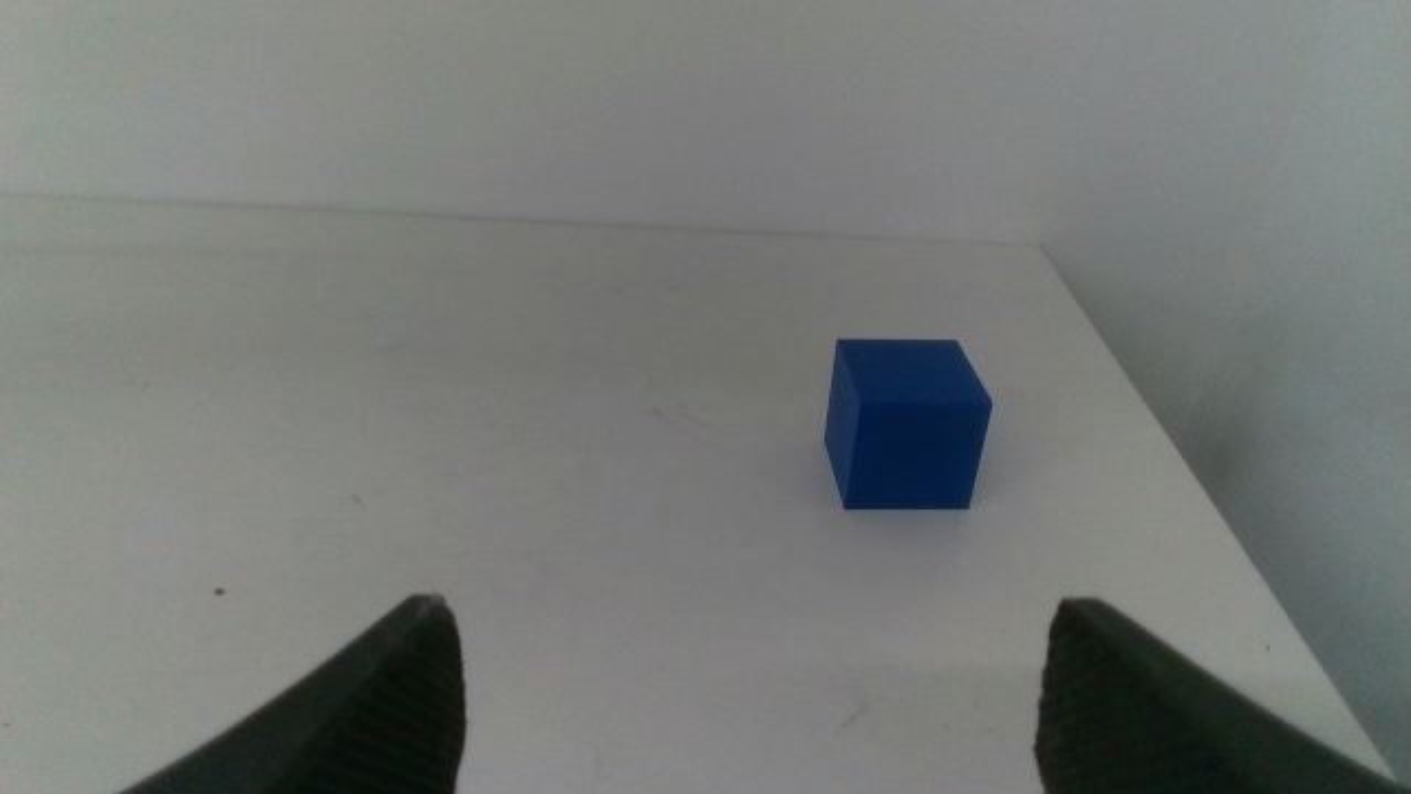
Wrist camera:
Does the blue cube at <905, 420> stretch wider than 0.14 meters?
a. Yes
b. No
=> b
